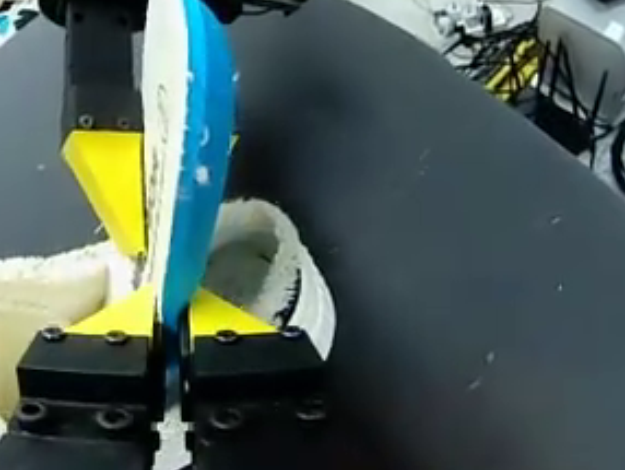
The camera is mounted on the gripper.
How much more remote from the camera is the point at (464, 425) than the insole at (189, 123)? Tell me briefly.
6.8 centimetres more distance.
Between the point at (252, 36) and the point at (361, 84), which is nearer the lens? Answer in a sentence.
The point at (361, 84) is closer.
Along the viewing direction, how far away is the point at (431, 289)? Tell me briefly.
Depth: 18.4 centimetres.
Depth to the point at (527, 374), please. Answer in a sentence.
I'd say 15.6 centimetres.
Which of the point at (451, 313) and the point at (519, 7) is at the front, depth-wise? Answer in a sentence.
I'd say the point at (451, 313).
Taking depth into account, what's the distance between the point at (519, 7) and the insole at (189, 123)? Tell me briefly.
Looks like 149.9 centimetres.
